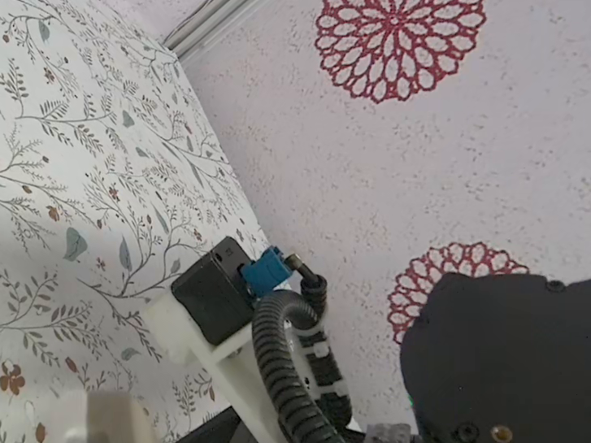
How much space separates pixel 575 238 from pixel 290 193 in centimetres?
33.4

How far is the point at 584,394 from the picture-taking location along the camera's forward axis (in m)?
0.16

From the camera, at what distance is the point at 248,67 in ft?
2.90

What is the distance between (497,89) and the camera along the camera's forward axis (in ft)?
2.58

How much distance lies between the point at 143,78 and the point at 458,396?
1.913ft

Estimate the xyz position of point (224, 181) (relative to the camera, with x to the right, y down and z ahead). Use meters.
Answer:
(-0.099, -0.050, 0.744)

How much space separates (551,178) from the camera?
2.503 feet

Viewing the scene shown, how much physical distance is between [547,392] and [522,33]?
0.70 m

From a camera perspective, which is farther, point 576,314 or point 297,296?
point 297,296

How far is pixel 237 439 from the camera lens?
24.0 cm

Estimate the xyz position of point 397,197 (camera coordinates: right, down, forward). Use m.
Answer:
(0.124, -0.029, 0.808)

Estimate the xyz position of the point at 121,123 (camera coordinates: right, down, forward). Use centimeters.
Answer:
(-17.4, -9.3, 52.6)

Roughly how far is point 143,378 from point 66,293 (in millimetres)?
78

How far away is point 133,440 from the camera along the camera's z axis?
0.239 ft

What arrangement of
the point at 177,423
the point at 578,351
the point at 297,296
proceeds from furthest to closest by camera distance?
the point at 177,423, the point at 297,296, the point at 578,351

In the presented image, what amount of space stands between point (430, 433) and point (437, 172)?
65.5cm

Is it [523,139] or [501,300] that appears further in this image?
[523,139]

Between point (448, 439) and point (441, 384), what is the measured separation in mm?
15

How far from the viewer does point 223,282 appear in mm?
222

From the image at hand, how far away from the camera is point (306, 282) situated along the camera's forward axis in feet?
0.78

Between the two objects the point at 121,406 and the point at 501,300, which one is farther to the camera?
the point at 501,300

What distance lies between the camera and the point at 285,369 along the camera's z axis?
0.18 metres

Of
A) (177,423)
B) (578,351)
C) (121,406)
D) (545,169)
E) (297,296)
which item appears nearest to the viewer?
(121,406)
